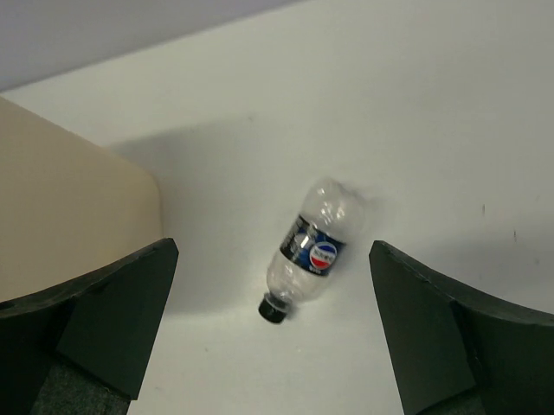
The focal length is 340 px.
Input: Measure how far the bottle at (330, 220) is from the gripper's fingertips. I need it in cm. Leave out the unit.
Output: 17.0
